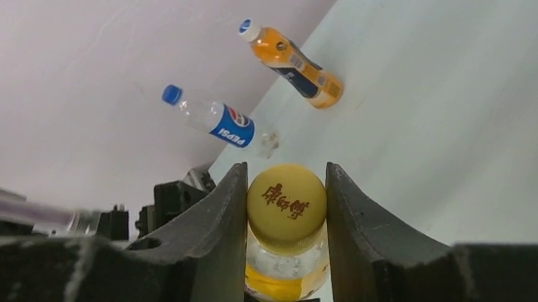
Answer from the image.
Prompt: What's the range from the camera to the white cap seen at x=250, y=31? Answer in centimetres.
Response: The white cap seen at x=250, y=31 sits about 55.9 cm away.

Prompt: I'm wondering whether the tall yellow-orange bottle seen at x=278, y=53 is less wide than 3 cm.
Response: nope

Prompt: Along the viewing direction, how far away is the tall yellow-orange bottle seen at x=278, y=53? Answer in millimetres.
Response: The depth is 580 mm.

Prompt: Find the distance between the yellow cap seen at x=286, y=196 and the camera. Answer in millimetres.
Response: Around 106 mm.

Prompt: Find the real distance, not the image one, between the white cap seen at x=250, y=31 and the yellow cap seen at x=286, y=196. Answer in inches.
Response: roughly 19.0 in

